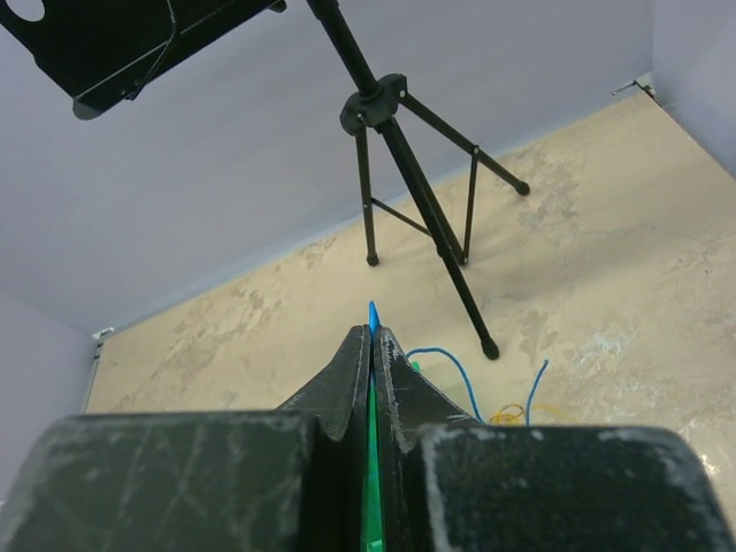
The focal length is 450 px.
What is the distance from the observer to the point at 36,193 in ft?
2.340

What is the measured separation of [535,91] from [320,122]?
335 millimetres

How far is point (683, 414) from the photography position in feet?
1.434

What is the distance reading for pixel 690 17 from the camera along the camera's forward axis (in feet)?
1.798

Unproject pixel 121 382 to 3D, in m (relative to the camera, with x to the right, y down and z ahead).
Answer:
(-0.485, 0.189, 0.851)

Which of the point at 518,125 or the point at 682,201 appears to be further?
the point at 518,125

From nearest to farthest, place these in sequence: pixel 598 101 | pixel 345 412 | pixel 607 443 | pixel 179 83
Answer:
pixel 607 443, pixel 345 412, pixel 179 83, pixel 598 101

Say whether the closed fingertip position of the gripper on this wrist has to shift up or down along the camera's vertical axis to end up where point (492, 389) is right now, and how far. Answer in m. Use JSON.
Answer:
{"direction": "down", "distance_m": 0.108}

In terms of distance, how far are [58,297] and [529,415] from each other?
904 millimetres

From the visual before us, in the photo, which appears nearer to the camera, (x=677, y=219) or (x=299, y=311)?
(x=677, y=219)

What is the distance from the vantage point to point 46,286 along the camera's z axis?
0.866 metres

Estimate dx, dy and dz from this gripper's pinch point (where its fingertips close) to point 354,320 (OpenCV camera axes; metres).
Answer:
(-0.032, 0.038, 0.532)

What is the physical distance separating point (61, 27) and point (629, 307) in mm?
585

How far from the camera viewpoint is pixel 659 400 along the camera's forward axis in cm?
45.2

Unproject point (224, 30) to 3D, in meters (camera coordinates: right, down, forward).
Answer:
(-0.103, -0.172, 0.304)

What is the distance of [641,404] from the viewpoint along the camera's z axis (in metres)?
0.458

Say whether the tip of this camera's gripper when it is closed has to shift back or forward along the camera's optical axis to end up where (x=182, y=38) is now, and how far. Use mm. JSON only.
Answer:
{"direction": "forward", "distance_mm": 158}

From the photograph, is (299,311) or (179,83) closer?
(179,83)

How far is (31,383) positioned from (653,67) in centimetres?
120.1

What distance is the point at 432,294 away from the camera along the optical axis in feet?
2.113

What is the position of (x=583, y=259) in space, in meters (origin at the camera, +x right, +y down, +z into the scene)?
(0.261, -0.030, 0.570)

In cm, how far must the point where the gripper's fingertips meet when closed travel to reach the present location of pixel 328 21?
31.4

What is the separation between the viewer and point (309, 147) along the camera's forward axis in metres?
0.719

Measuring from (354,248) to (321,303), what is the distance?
0.108m

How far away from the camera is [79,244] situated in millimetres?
801

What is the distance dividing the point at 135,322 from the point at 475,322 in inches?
29.58

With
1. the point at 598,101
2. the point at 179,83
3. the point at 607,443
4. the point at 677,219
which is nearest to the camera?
the point at 607,443
